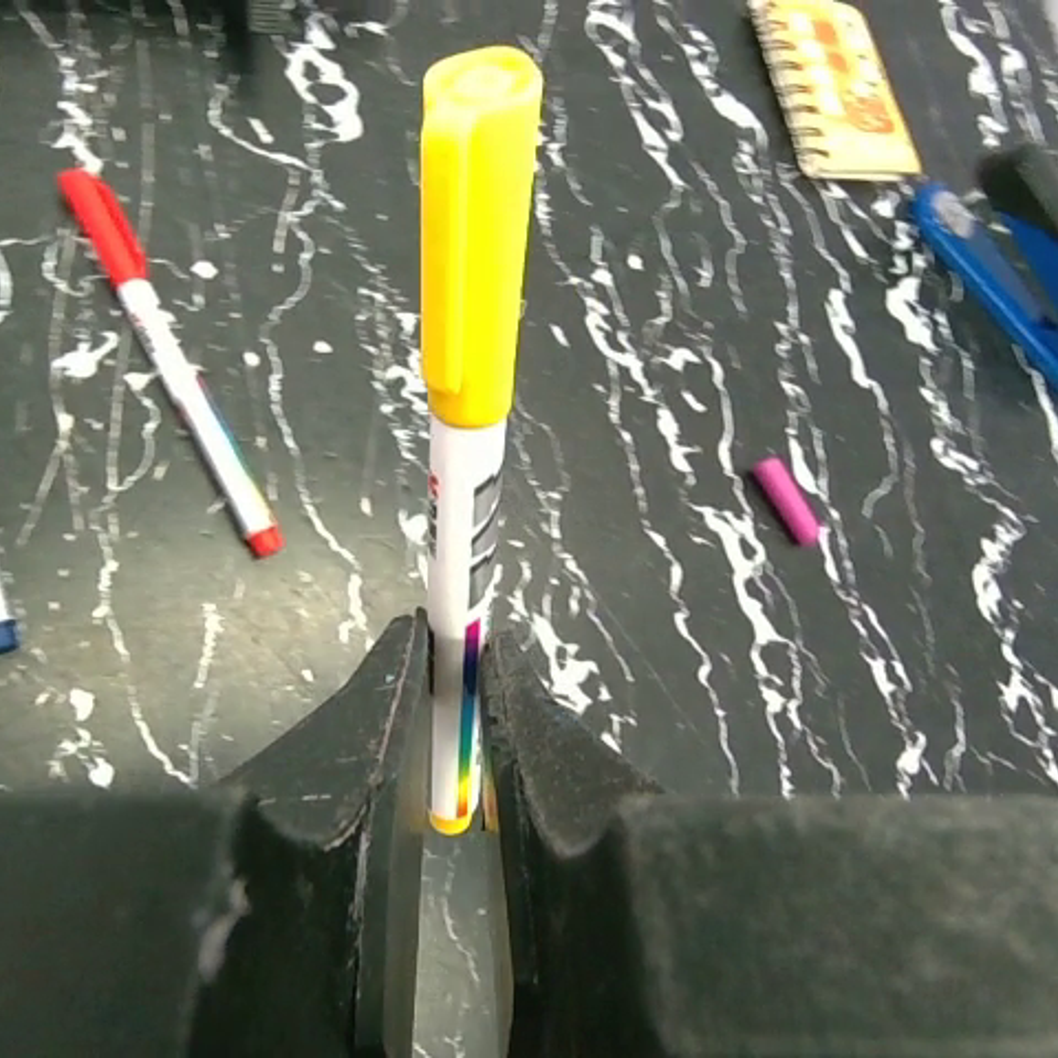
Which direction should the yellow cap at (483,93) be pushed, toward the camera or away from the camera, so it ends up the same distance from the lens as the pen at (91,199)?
Away from the camera.

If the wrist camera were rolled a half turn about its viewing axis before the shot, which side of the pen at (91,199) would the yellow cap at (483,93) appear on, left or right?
Left.

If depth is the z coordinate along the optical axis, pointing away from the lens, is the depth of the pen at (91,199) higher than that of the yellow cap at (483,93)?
Yes.

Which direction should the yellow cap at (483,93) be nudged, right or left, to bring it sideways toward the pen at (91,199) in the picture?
Left.

